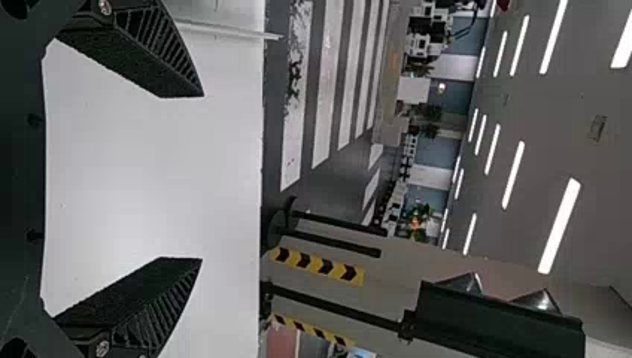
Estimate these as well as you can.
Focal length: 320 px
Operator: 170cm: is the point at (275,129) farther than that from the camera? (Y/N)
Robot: Y.
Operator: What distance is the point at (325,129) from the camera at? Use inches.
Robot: 138.9in.
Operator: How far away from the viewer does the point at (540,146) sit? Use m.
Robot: 4.756m.
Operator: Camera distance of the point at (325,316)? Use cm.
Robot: 266.5cm.
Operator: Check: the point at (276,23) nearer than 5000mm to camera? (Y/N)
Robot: Y.
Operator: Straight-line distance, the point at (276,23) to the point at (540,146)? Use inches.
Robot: 177.1in.
